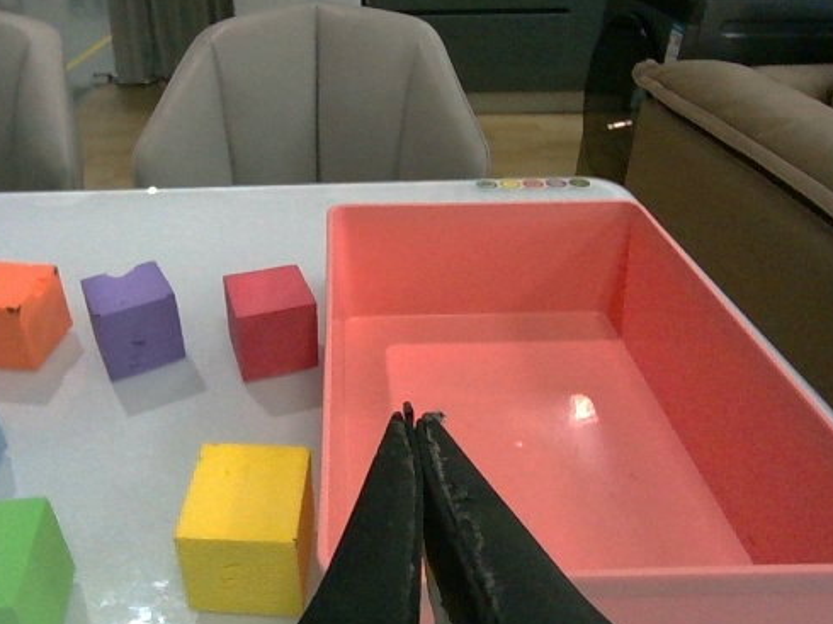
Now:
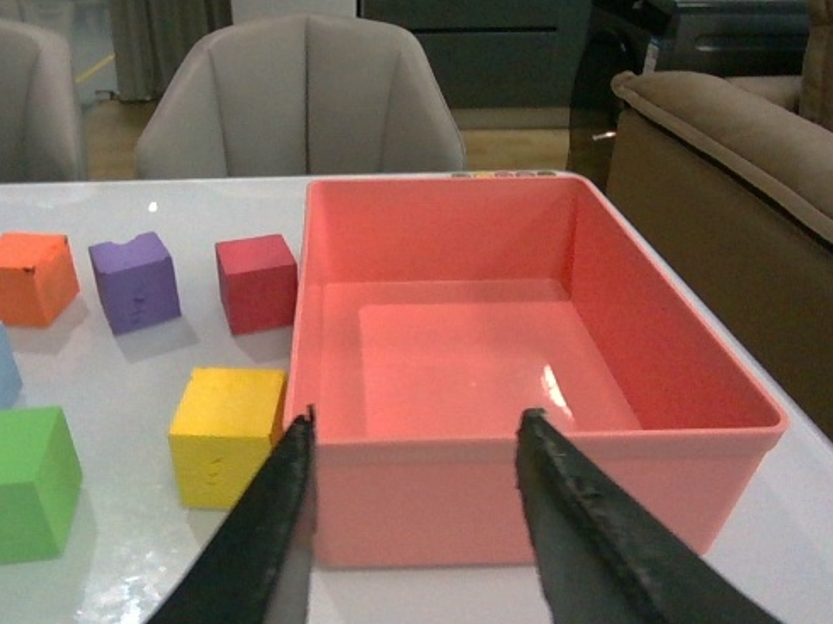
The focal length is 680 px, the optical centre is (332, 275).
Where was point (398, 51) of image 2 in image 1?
[416, 45]
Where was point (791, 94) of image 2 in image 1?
[823, 84]
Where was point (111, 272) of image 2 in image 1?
[106, 314]
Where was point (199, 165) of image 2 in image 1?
[202, 169]
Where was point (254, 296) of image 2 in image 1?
[267, 336]
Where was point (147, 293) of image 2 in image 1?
[146, 334]
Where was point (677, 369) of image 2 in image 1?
[769, 448]
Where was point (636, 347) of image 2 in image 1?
[710, 410]
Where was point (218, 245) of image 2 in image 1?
[226, 278]
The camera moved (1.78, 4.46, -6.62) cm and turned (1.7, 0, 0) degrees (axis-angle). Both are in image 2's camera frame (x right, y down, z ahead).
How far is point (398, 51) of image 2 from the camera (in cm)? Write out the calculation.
Match in image 1: (416, 45)
Lens distortion: small
With the camera's turn undone = (416, 45) rotated by (-1.7, 0, 0) degrees = (415, 67)
Disparity in x = 415 - 398 = 17 px
Pixels from centre = 415 - 332 = 83 px
Depth = (focal length × move right - pixels from centre × move ahead) / disparity = (680 × 1.78 - 83 × (-6.62)) / 17 = (1210.4 - (-549.46)) / 17 = 1759.86 / 17 = 103.5 cm
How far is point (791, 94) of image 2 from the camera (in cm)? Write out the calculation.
Match in image 1: (823, 84)
Lens distortion: small
With the camera's turn undone = (823, 84) rotated by (-1.7, 0, 0) degrees = (819, 106)
Disparity in x = 819 - 791 = 28 px
Pixels from centre = 819 - 332 = 487 px
Depth = (focal length × move right - pixels from centre × move ahead) / disparity = (680 × 1.78 - 487 × (-6.62)) / 28 = (1210.4 - (-3223.94)) / 28 = 4434.34 / 28 = 158.4 cm
